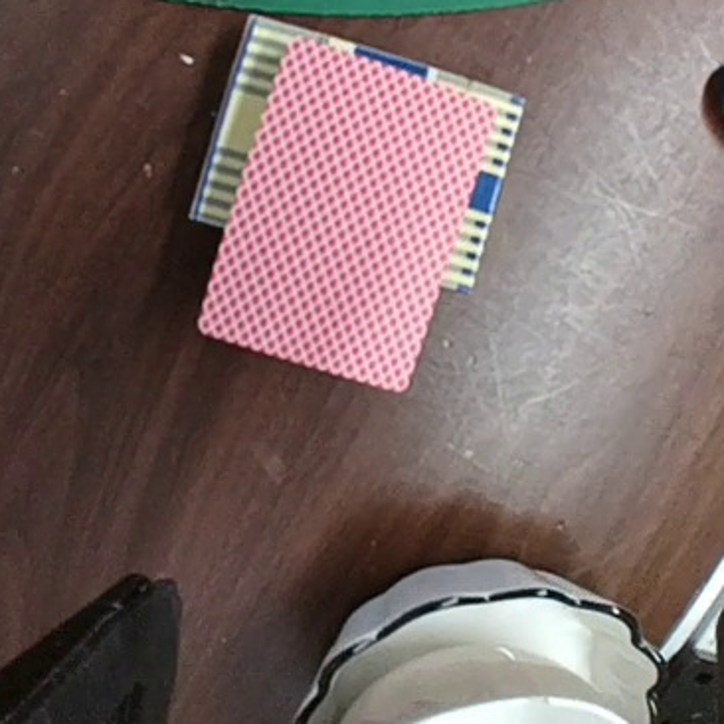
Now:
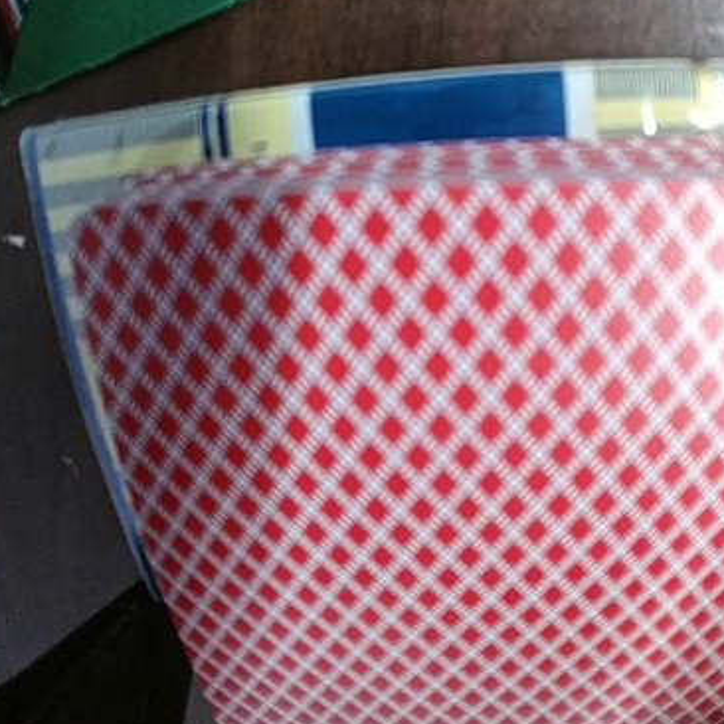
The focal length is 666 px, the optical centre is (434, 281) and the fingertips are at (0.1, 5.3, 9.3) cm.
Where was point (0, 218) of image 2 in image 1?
[184, 47]
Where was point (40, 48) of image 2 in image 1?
out of view
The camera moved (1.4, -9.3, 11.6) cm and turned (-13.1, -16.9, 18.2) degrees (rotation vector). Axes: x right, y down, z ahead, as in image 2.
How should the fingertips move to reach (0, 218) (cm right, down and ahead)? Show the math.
Match in image 1: (184, 47)
Lens distortion: large, but it has little effect on this depth
With the camera's turn undone = (184, 47) rotated by (13.1, 16.9, -18.2) degrees = (292, -47)
Parallax in x = 292 - 0 = 292 px
Pixels from centre = 292 - 434 = -142 px
Depth = (focal length * move right - pixels from centre * move ahead) / parallax = (666 * 1.4 - (-142) * 11.6) / 292 = (932.4 - (-1647.2)) / 292 = 2579.6 / 292 = 8.8 cm
Right of the camera ~ -6.7 cm
Down from the camera ~ -1.0 cm
From the fingertips = (right, down, depth) - fingertips = (-6.7, -1.0, 8.8) - (0.1, 5.3, 9.3) = (-6.8, -6.3, -0.5) cm
Between the fingers? no
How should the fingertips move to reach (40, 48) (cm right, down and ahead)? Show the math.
Match in image 1: out of view, so can't triangulate
Depth by eye ~ 7.6 cm
Right of the camera ~ -5.3 cm
Down from the camera ~ -3.2 cm
From the fingertips = (right, down, depth) - fingertips = (-5.3, -3.2, 7.6) - (0.1, 5.3, 9.3) = (-5.4, -8.5, -1.7) cm
Between the fingers? no
